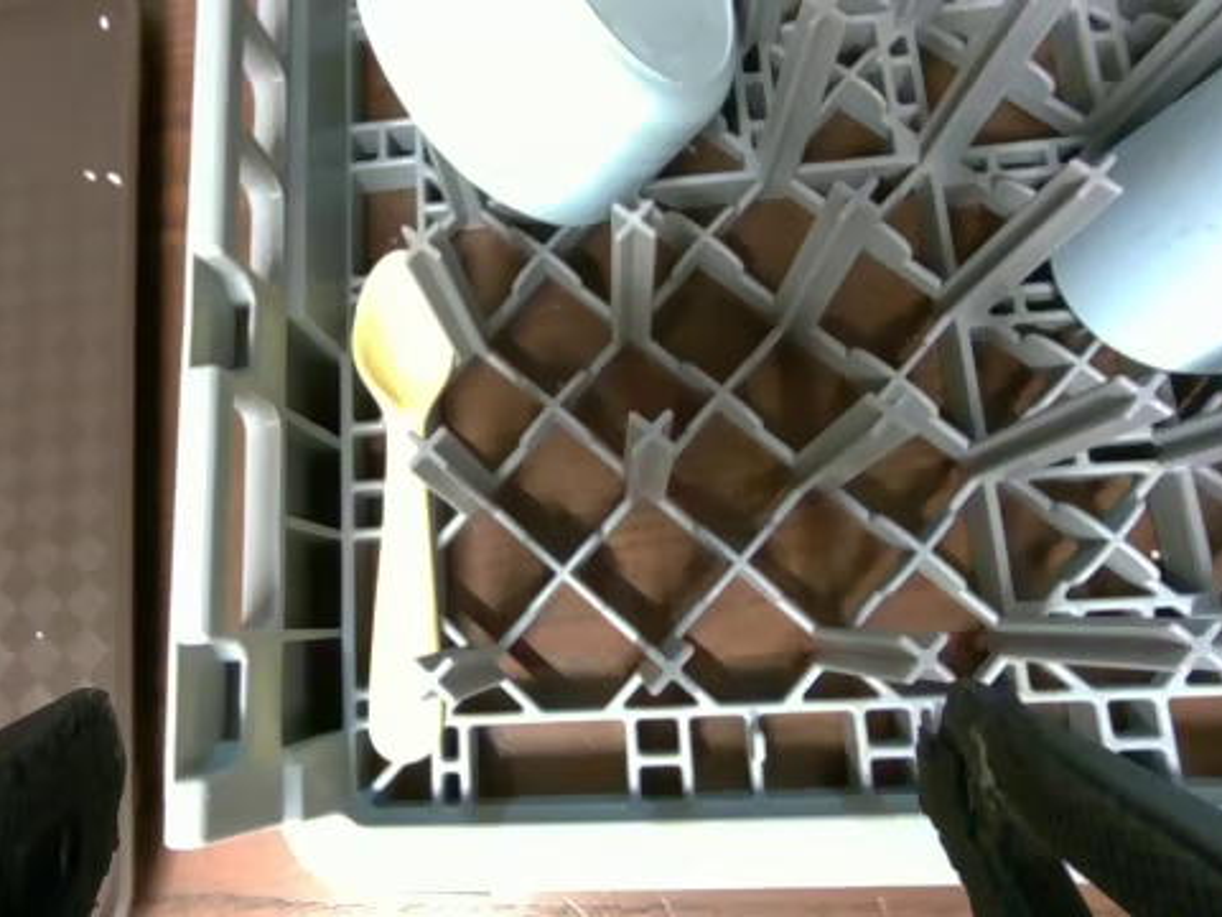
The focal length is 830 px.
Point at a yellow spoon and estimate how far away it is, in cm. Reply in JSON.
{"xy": [403, 345], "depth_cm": 27.0}
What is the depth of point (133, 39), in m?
0.339
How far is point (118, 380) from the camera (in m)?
0.311
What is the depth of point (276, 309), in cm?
23.7
